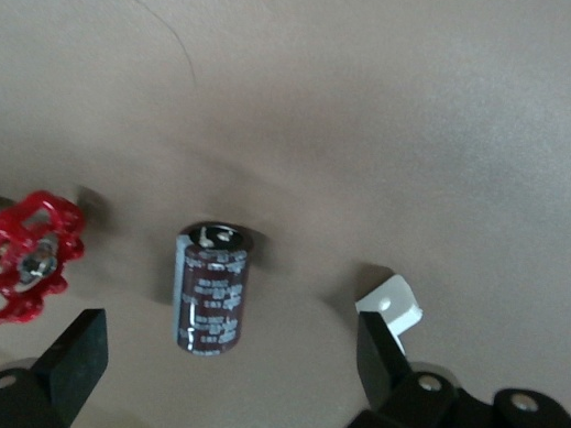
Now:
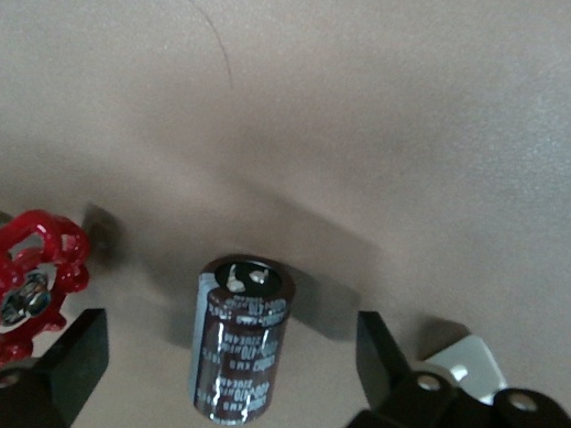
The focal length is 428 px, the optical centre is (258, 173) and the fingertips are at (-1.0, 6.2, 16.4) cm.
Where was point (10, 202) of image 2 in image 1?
[13, 189]
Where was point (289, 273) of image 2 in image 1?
[249, 234]
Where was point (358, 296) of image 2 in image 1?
[305, 248]
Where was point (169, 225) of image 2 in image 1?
[150, 199]
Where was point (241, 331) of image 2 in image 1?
[212, 276]
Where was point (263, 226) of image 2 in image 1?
[225, 196]
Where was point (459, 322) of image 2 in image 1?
[385, 266]
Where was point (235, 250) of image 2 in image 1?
[204, 217]
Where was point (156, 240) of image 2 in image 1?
[139, 213]
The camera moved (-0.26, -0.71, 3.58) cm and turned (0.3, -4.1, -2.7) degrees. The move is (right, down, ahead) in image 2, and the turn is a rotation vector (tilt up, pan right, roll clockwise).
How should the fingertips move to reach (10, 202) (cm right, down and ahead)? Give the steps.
Same point in image 1: (13, 189)
Lens distortion: small
With the camera's turn undone = (13, 189) rotated by (-0.3, 4.1, 2.7) degrees = (52, 180)
Parallax in x = 52 - 10 = 42 px
Pixels from centre = 52 - 258 = -206 px
Depth = (focal length * move right - pixels from centre * move ahead) / parallax = (428 * (-0.26) - (-206) * 3.58) / 42 = (-111.28 - (-737.48)) / 42 = 626.2 / 42 = 14.9 cm
Right of the camera = (x - centre x) * depth / focal length = (10 - 258) * 14.9 / 428 = -8.6 cm
Down from the camera = (y - centre y) * depth / focal length = (202 - 173) * 14.9 / 428 = 1.0 cm
Offset = (right, down, depth) - fingertips = (-8.6, 1.0, 14.9) - (-1.0, 6.2, 16.4) = (-7.6, -5.2, -1.5) cm
Between the fingers? no
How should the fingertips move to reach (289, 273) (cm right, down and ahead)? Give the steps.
Same point in image 1: (249, 234)
Lens distortion: small
With the camera's turn undone = (249, 234) rotated by (-0.3, 4.1, 2.7) degrees = (277, 237)
Parallax in y = 237 - 273 = -36 px
Pixels from centre = 237 - 173 = 64 px
Depth = (focal length * move down - pixels from centre * move ahead) / parallax = (428 * (-0.71) - 64 * 3.58) / (-36) = (-303.88 - 229.12) / (-36) = -533 / (-36) = 14.8 cm
Right of the camera = (x - centre x) * depth / focal length = (289 - 258) * 14.8 / 428 = 1.1 cm
Down from the camera = (y - centre y) * depth / focal length = (273 - 173) * 14.8 / 428 = 3.5 cm
Offset = (right, down, depth) - fingertips = (1.1, 3.5, 14.8) - (-1.0, 6.2, 16.4) = (2.1, -2.7, -1.6) cm
Between the fingers? no
